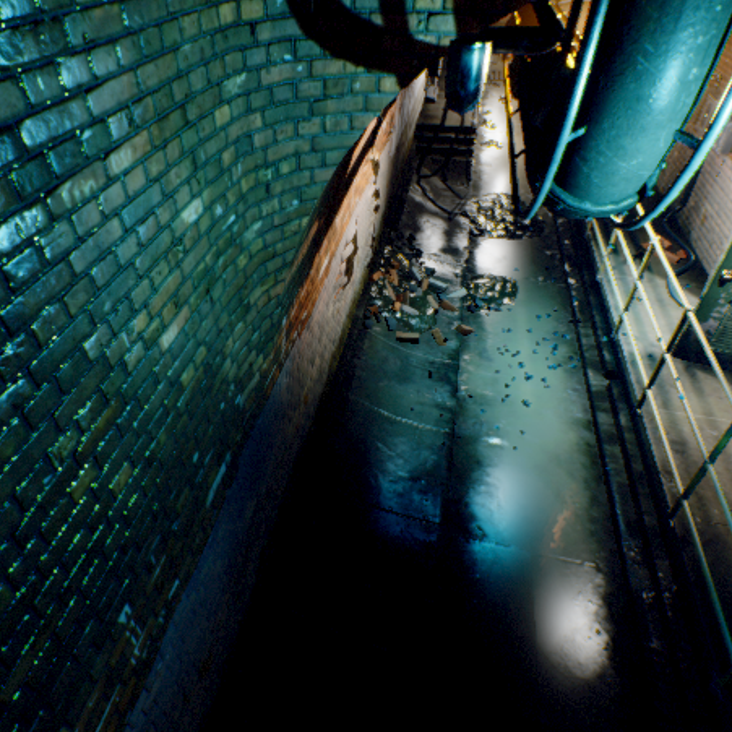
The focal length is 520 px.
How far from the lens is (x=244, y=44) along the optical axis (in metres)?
2.16

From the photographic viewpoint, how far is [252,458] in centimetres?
348

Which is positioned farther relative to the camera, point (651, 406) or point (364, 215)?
point (364, 215)

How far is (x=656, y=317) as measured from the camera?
6.70 meters

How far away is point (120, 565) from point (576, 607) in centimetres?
441

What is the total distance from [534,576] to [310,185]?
4299 mm

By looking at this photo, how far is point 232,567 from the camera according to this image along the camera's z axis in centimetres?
343

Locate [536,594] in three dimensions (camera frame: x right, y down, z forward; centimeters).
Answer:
(155, 209, 514)

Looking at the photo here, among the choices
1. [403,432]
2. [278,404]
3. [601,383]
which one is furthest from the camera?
[601,383]

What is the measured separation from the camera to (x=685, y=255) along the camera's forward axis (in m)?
7.71

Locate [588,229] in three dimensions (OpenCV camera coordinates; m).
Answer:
(3.40, -2.15, 8.22)

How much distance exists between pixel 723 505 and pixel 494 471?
8.06 ft

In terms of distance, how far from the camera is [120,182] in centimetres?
159

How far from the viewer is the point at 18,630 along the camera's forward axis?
149 centimetres

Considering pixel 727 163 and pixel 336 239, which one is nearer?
pixel 336 239

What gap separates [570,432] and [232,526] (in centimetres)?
467

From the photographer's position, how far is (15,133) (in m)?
1.16

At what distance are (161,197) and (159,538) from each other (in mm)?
1475

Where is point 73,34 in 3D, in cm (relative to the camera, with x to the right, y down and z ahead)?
(-79, -90, 128)

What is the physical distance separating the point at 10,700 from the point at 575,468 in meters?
5.79

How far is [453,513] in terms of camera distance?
18.7 ft

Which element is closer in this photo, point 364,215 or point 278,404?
point 278,404

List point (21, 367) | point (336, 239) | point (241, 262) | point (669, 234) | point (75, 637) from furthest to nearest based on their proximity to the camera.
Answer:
point (669, 234)
point (336, 239)
point (241, 262)
point (75, 637)
point (21, 367)
